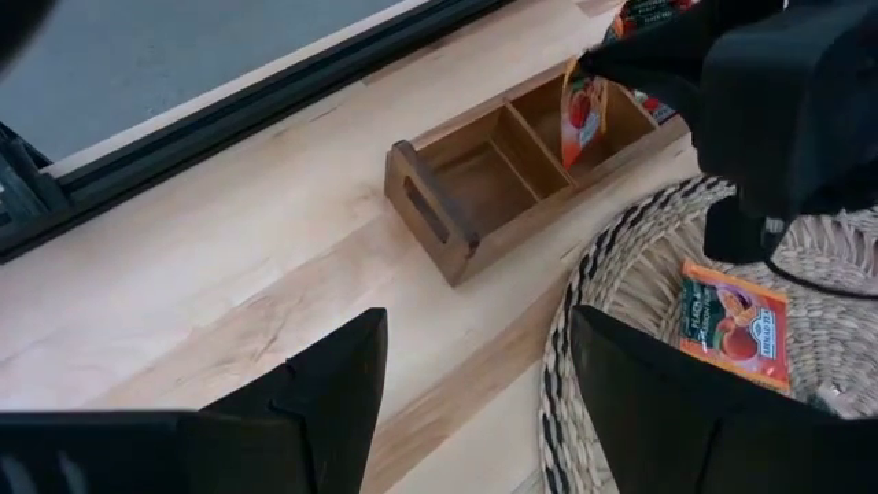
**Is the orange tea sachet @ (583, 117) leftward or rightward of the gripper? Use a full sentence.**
To reach the orange tea sachet @ (583, 117), the hand has to go right.

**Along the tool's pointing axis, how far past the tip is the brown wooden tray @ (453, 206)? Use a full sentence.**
Only counting the approach direction, the brown wooden tray @ (453, 206) is forward of the fingertip plane by 12.0 centimetres.

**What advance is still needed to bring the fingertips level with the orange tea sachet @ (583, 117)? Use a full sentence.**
The gripper's remaining advance to be level with the orange tea sachet @ (583, 117) is 17.5 centimetres.

